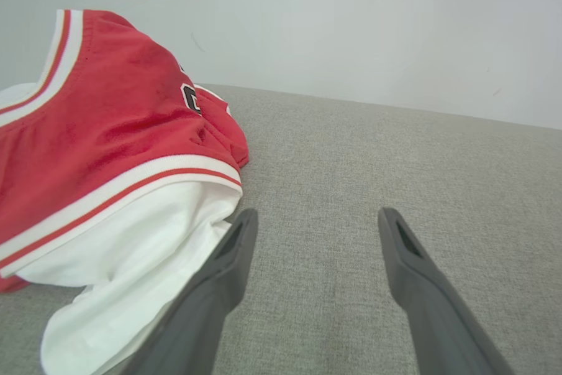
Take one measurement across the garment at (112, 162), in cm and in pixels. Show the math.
Real size: about 16.1 cm
Edges: (7, 277), (189, 79)
Size in pixels = sqrt((189 - 7)^2 + (277 - 79)^2) = 269 px
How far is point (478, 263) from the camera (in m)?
0.20
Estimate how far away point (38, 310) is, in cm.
16.2
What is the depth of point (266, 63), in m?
0.57
